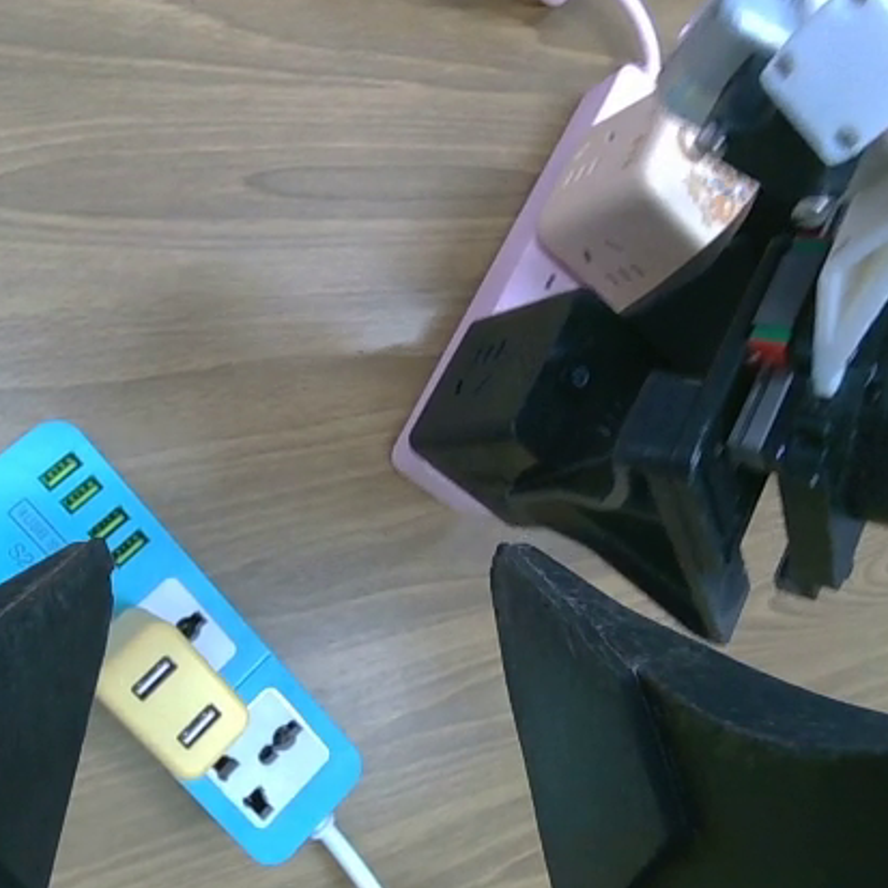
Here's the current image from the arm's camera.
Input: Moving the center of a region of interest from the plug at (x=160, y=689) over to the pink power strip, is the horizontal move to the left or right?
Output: Right.
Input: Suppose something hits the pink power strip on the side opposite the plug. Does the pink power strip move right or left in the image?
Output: Left.
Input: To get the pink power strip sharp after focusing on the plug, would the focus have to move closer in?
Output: No.
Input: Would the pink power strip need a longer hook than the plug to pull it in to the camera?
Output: Yes.
